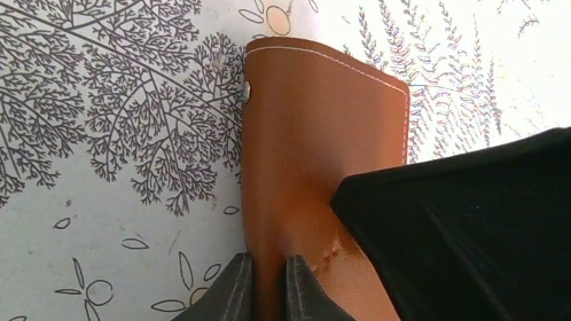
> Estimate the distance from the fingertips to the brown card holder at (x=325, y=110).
5.1 centimetres
